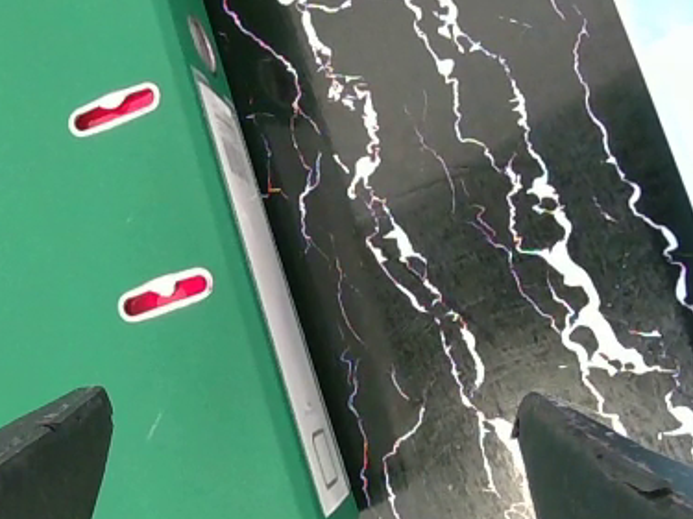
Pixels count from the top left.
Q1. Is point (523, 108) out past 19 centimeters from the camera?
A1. yes

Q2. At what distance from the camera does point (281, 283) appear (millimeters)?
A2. approx. 332 millimeters

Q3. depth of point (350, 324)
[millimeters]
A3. approx. 342 millimeters

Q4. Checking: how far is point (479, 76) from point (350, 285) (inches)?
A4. approx. 4.3 inches

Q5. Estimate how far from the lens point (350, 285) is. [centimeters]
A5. approx. 34.2 centimeters

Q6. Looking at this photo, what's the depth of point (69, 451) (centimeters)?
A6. approx. 12.3 centimeters

